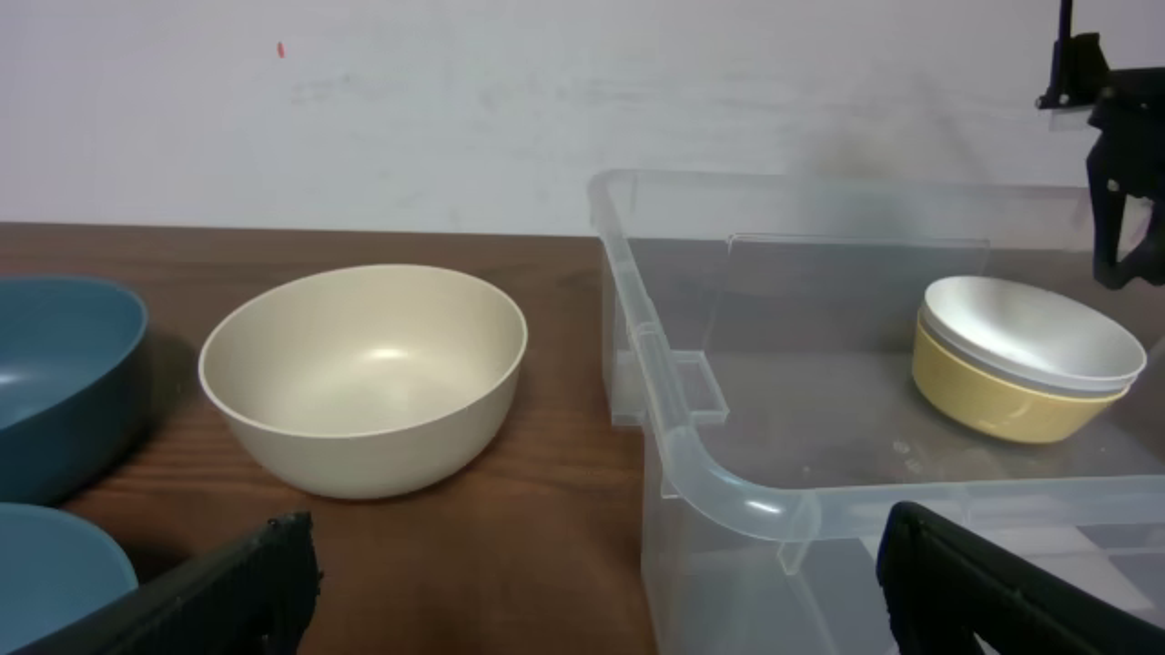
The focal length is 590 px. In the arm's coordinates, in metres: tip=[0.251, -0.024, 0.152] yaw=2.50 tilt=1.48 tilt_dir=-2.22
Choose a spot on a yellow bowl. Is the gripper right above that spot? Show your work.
Yellow bowl: pixel (994, 410)
Where the gripper would land: below the picture
Offset right in the picture ≈ 0.247 m
Offset up in the picture ≈ 0.202 m
Picture right, in the arm's axes = (cos(yaw), sin(yaw)) = (cos(2.50), sin(2.50)) = (-0.801, 0.598)
Picture up, in the arm's axes = (-sin(yaw), cos(yaw)) = (-0.598, -0.801)
Move = offset right × picture right + offset up × picture up = 0.247 × (-0.801, 0.598) + 0.202 × (-0.598, -0.801) = (-0.319, -0.014) m
Target = tip + move = (0.251, -0.024) + (-0.319, -0.014) = (-0.068, -0.038) m
Length of the move = √((-0.319)² + (-0.014)²) = 0.319 m
Lined up (within 0.02 m)? 0.319 ≥ 0.02, so no
